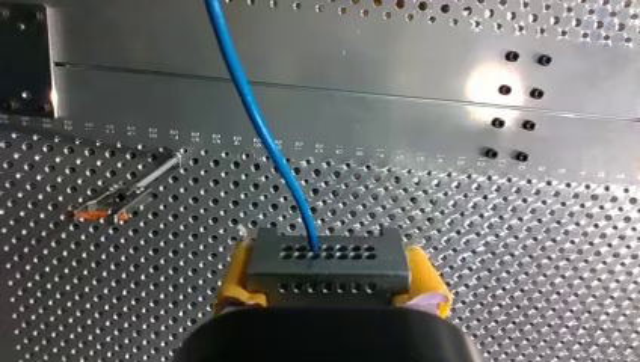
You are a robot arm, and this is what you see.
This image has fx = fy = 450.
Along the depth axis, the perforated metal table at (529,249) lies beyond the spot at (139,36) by 2.6in.
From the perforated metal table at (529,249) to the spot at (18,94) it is 20.5in.
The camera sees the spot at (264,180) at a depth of 17.8in.
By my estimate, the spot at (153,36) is 16.1in from the camera.
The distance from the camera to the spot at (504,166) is 17.6in.
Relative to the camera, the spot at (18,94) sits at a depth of 16.5in.
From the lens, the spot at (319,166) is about 17.6in away.
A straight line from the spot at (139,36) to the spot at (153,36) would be 0.5in long.
